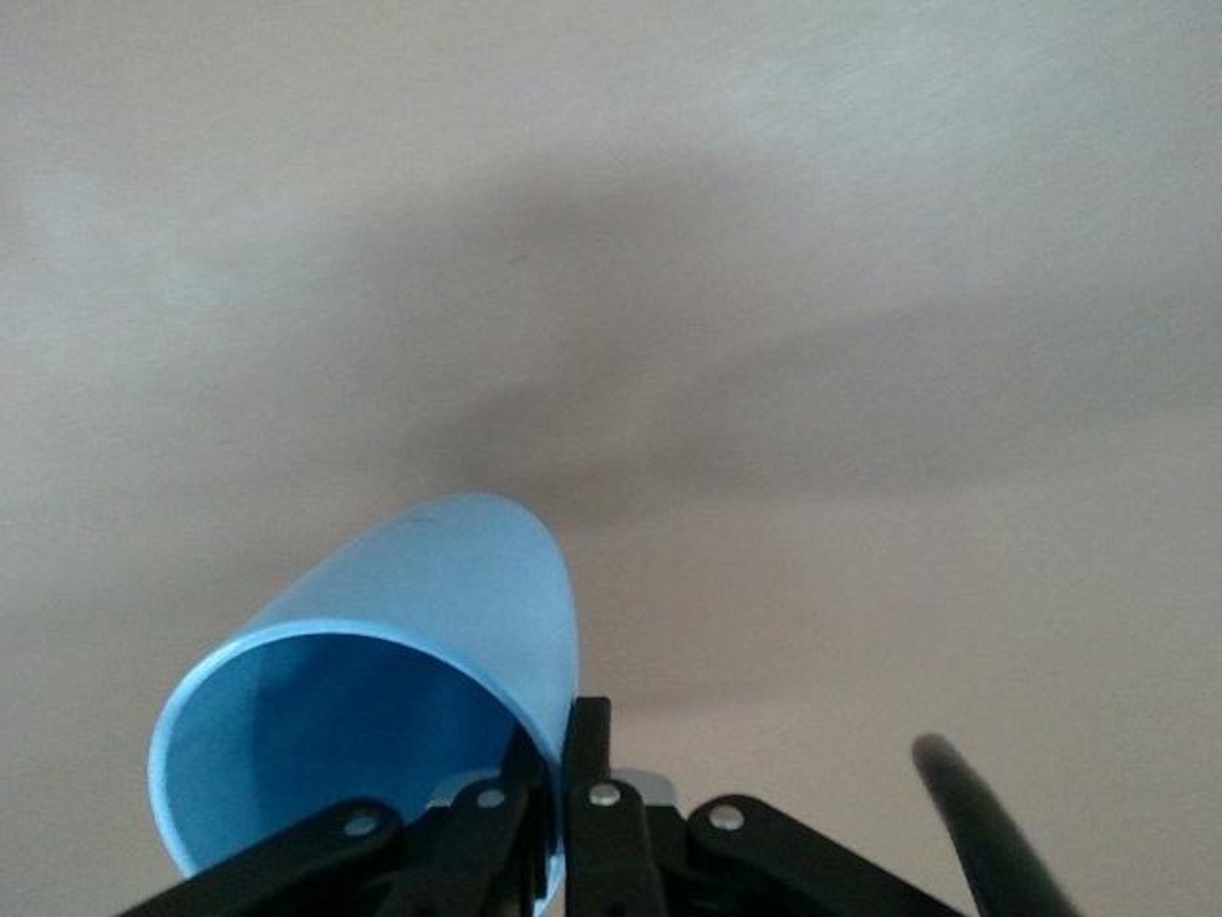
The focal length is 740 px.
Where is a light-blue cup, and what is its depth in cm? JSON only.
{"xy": [388, 677], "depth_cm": 21.6}
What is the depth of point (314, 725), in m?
0.187
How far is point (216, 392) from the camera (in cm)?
34.3
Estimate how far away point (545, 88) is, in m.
0.276
